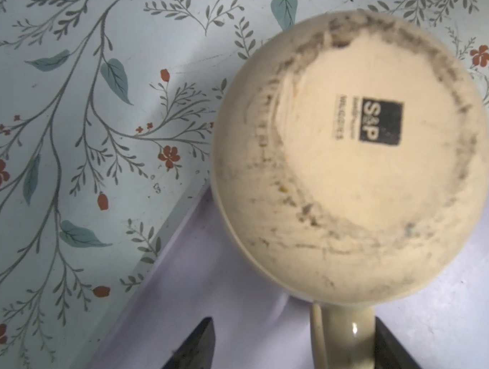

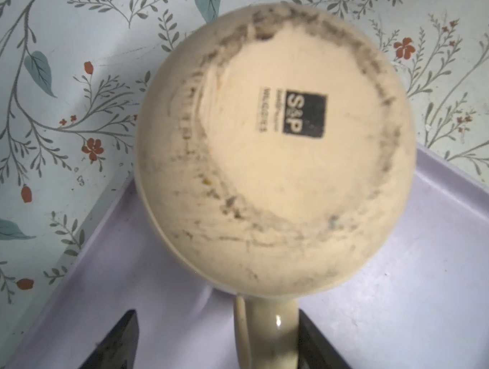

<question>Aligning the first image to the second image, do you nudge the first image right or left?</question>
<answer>Left.</answer>
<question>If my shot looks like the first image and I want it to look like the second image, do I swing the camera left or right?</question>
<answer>Right.</answer>
